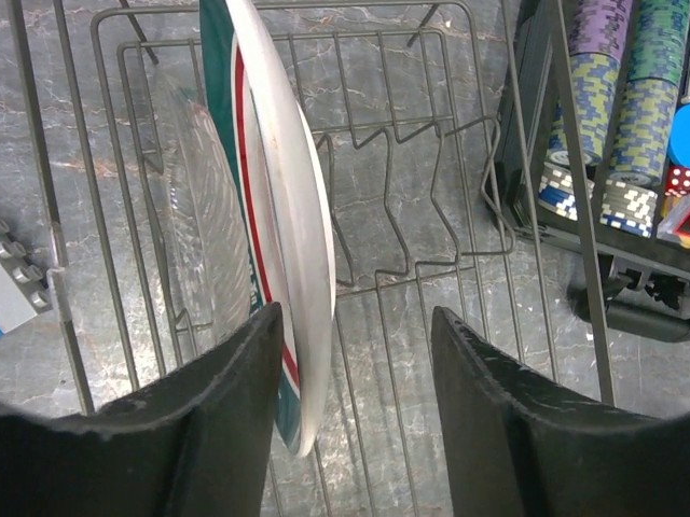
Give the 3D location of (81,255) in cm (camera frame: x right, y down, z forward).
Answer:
(-16.1, -0.2, 29.3)

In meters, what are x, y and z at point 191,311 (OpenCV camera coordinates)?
(-0.100, 0.035, 0.308)

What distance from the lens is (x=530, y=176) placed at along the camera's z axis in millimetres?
301

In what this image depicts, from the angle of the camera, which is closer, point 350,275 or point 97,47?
point 97,47

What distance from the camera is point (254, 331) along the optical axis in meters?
0.118

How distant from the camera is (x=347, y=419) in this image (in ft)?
1.095

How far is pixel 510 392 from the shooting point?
0.080 meters

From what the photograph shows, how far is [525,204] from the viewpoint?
296mm

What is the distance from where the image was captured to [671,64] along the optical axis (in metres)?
0.309

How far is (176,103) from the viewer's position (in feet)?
0.996

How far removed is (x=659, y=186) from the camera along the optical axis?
1.062 feet

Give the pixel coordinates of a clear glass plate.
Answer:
[194,205]

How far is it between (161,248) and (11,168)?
0.311ft

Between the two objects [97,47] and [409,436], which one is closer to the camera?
[97,47]

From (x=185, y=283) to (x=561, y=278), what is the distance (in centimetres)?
28.8

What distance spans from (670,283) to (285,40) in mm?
336

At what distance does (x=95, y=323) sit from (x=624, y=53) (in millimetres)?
398

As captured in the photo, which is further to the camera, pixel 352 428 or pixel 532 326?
pixel 532 326
